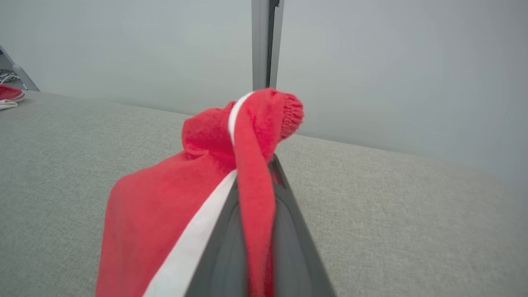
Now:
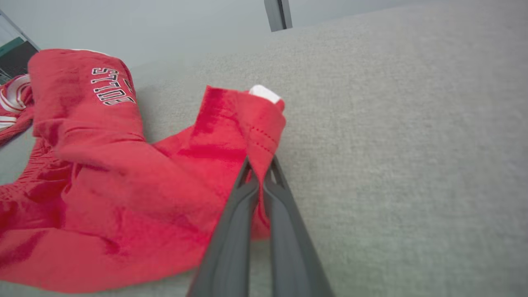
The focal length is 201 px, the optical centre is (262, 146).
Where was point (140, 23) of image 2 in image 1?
[108, 34]
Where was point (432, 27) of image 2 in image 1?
[405, 236]
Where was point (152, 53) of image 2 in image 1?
[115, 66]
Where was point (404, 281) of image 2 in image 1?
out of view
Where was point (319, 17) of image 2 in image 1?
[303, 98]
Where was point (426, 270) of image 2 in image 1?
out of view
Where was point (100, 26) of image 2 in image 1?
[59, 18]
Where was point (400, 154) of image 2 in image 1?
out of view
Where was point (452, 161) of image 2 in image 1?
out of view
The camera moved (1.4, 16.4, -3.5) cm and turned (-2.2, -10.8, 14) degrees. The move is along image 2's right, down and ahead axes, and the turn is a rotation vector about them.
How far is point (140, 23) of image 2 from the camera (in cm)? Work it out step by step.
Same point in image 1: (108, 34)
Lens distortion: too large to triangulate
Depth ≈ 62.6 cm
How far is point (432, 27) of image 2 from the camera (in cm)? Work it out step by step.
Same point in image 1: (405, 236)
Lens distortion: too large to triangulate
Depth ≈ 19.9 cm
